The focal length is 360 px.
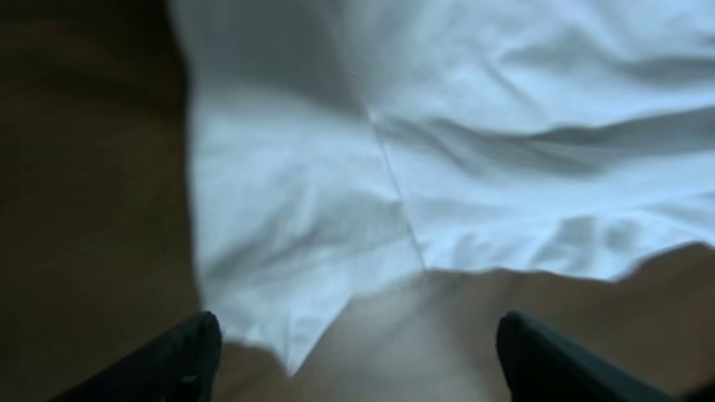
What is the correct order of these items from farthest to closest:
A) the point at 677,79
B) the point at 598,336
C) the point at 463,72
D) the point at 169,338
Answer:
1. the point at 598,336
2. the point at 677,79
3. the point at 463,72
4. the point at 169,338

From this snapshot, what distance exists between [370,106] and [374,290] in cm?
10.0

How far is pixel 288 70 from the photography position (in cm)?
15.8

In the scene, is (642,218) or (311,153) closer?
(311,153)

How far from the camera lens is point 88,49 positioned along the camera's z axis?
142mm

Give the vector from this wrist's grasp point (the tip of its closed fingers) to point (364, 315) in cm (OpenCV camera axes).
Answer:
(0.3, 3.1, 11.1)

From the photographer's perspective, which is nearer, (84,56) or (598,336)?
(84,56)

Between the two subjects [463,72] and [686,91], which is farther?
[686,91]

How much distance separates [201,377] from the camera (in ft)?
0.284

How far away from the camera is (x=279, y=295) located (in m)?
0.192

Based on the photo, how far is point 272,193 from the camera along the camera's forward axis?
17.4 centimetres

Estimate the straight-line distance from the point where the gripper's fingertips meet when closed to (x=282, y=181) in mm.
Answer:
97

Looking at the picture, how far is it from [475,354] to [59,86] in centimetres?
25.7

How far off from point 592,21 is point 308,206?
166mm

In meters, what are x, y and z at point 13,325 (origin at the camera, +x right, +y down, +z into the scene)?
(-0.164, 0.059, 0.171)

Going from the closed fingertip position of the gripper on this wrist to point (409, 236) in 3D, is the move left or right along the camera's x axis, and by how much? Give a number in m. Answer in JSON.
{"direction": "right", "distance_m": 0.027}

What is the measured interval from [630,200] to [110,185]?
0.912 ft

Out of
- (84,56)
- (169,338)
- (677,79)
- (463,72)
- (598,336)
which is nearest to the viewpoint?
(169,338)

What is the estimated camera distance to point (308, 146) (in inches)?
6.71

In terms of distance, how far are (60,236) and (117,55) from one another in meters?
0.085

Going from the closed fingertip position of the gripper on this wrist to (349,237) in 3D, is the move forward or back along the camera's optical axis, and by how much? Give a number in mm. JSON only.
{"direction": "forward", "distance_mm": 94}

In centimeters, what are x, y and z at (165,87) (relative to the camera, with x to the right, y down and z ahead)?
(-8.2, -4.8, 15.1)

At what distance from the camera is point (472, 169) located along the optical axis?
0.189 m

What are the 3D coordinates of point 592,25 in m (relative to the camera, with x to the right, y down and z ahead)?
(0.114, -0.087, 0.176)

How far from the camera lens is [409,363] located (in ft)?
0.733

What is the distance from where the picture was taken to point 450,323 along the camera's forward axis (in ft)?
0.720

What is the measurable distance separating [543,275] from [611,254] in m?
0.047
